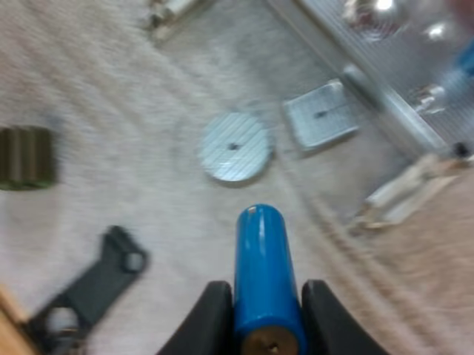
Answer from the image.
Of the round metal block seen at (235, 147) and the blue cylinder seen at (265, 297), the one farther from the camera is the round metal block.
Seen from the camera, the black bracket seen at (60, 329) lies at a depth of 0.32 m.
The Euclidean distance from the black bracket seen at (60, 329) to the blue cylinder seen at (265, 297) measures 0.27 m.
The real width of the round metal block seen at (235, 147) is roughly 0.05 m.
